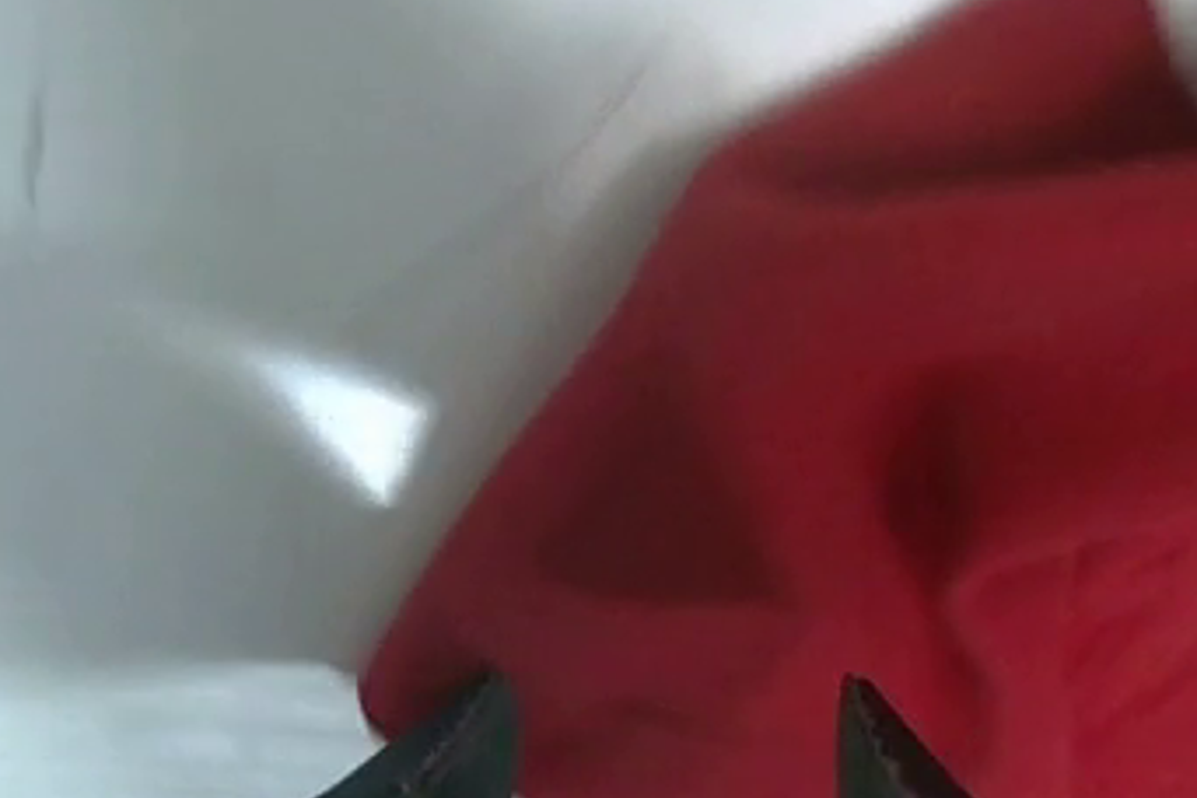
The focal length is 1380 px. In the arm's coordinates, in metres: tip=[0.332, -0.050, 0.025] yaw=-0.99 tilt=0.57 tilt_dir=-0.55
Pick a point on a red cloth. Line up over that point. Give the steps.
Red cloth: pixel (1177, 498)
Going straight down, the gripper lands at: (629, 651)
Offset right in the picture ≈ 0.058 m
Offset up in the picture ≈ 0.014 m
Picture right, in the arm's axes = (cos(yaw), sin(yaw)) = (cos(-0.99), sin(-0.99)) = (0.549, -0.836)
Picture up, in the arm's axes = (-sin(yaw), cos(yaw)) = (0.836, 0.549)
Move = offset right × picture right + offset up × picture up = 0.058 × (0.549, -0.836) + 0.014 × (0.836, 0.549) = (0.044, -0.041) m
Goal = tip + move = (0.332, -0.050) + (0.044, -0.041) = (0.376, -0.091) m
Distance to move = √(0.044² + (-0.041)²) = 0.060 m
Lined up already (within 0.02 m)? 0.060 ≥ 0.02, so no
